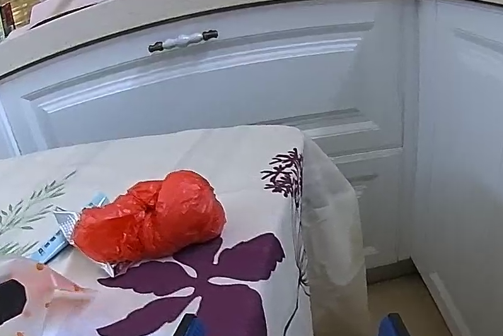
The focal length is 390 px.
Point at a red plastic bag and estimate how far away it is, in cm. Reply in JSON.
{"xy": [159, 218], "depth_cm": 21.6}
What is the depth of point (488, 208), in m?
0.55
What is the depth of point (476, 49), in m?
0.47
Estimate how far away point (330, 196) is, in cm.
45.6
